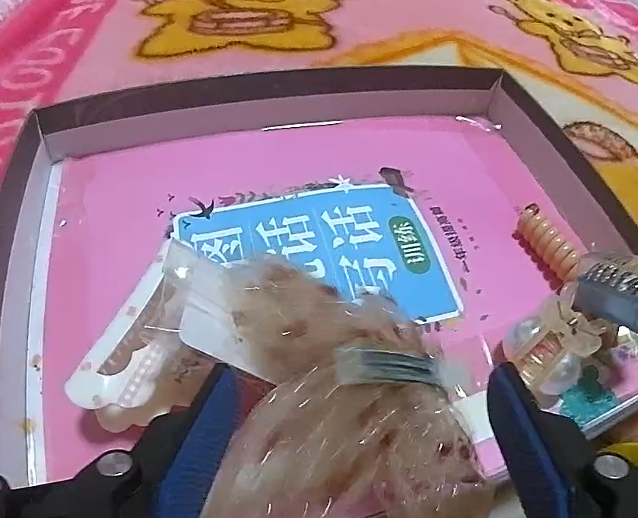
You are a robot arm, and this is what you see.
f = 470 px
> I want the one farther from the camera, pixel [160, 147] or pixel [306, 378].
Pixel [160, 147]
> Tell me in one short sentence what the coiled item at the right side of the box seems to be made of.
It seems to be made of plastic.
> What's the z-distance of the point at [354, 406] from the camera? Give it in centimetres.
13.3 cm
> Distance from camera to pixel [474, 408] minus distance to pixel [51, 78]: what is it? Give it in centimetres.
-11.9 cm
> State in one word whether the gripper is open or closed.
Open
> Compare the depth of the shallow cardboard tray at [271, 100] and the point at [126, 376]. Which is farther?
The shallow cardboard tray
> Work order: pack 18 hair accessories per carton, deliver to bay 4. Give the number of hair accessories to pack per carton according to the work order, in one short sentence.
The work order calls for 18 hair accessories per carton.
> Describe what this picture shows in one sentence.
Two dark gripper fingers reach toward a bundle of sheer, brown-spotted material in a shallow pink-bottomed box, with small accessories around it and a pink bear-patterned blanket underneath.
